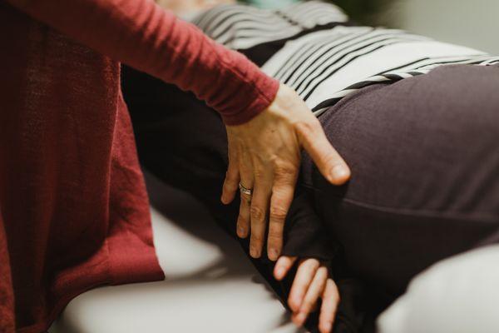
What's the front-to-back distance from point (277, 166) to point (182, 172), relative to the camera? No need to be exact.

about 158 mm

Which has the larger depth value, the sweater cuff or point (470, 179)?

the sweater cuff

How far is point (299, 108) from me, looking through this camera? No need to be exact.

about 806 mm

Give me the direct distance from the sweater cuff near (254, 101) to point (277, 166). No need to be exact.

about 77 mm

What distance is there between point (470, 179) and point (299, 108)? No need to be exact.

about 212 mm

